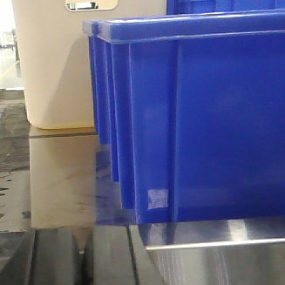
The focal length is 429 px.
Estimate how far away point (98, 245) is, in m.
0.103
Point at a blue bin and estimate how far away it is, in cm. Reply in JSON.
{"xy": [231, 114], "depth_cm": 31.8}
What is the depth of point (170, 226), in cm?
32.8
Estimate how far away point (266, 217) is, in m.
0.334
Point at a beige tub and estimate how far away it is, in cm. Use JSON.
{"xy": [75, 54], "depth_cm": 65.1}
